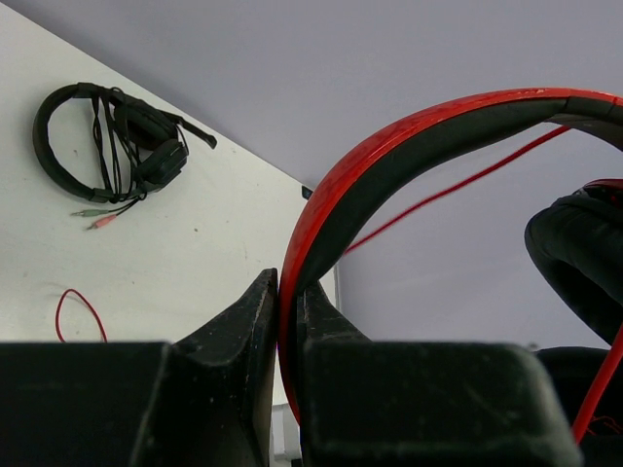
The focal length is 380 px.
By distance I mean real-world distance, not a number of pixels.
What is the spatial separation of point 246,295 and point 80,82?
23.15 inches

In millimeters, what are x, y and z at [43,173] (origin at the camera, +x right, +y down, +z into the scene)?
(-331, -80, 479)

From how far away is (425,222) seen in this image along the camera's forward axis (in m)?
0.880

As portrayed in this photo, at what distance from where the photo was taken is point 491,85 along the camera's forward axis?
65.0 centimetres

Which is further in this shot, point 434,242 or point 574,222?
point 434,242

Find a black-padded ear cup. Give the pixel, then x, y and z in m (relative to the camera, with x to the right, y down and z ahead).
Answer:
(584, 253), at (0.097, 0.006, 0.131)

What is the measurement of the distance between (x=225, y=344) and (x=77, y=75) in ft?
2.046

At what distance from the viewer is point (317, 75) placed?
627 millimetres

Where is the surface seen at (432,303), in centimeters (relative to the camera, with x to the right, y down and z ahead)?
(27.5, 14.1, 81.5)

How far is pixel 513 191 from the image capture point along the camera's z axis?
0.772 meters

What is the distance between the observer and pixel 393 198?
956 mm

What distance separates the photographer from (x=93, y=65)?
0.575 m

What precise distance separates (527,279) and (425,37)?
1.539 ft

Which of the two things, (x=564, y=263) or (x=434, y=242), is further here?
(x=434, y=242)

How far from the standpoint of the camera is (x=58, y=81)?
1.729ft

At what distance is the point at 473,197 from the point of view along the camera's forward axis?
82.3 centimetres

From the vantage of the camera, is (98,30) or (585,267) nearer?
(585,267)

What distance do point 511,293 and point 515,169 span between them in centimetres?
25.6
